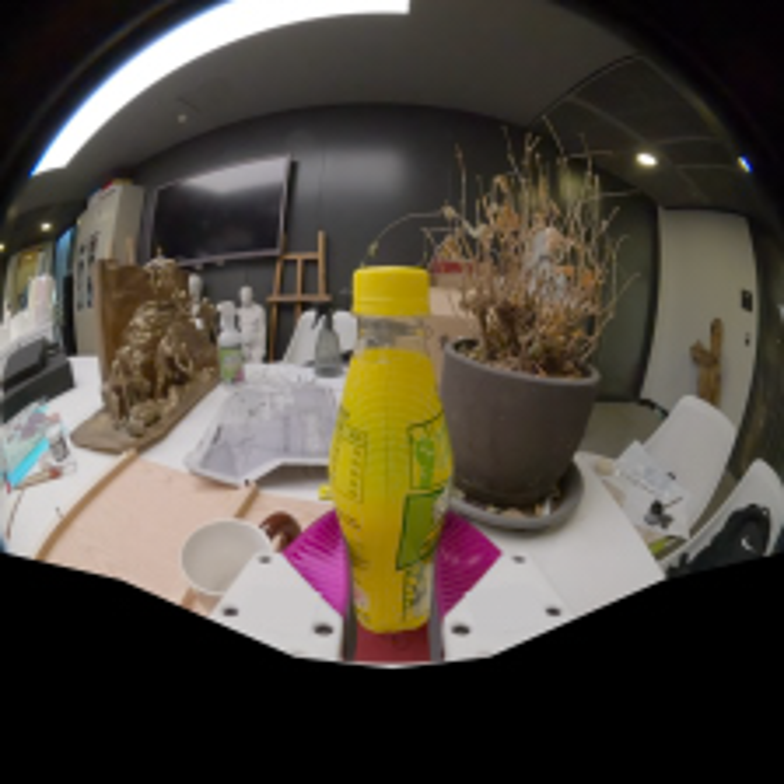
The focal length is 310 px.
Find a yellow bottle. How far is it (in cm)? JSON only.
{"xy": [390, 460], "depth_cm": 10.2}
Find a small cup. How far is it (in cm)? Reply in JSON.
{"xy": [215, 558], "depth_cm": 21.2}
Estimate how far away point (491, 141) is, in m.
1.842
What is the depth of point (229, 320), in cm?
68.8
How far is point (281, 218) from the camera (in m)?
2.007
